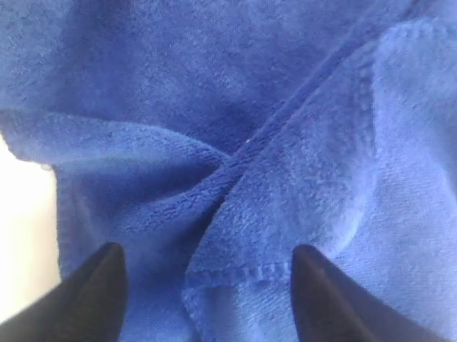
TCP vertical move in camera frame for the blue towel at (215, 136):
up
distance from camera to the blue towel:
16 cm
